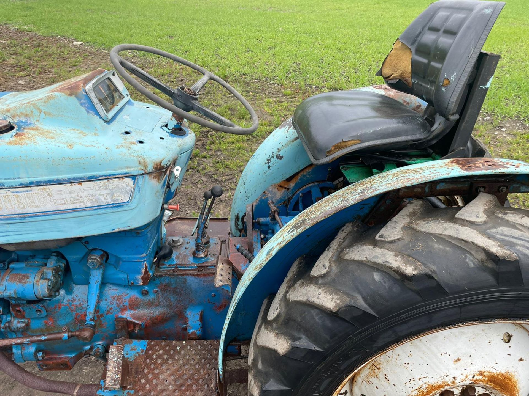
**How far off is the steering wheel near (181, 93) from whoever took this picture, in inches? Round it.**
The distance between the lens and the steering wheel near (181, 93) is 63 in.

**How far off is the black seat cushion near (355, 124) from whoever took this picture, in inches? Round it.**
The distance between the lens and the black seat cushion near (355, 124) is 53 in.

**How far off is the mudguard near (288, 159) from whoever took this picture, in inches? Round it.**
The distance between the lens and the mudguard near (288, 159) is 65 in.

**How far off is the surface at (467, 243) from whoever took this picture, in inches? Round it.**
The distance between the lens and the surface at (467, 243) is 44 in.

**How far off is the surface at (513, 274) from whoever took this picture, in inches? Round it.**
The distance between the lens and the surface at (513, 274) is 43 in.

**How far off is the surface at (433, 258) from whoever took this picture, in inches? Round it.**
The distance between the lens and the surface at (433, 258) is 44 in.

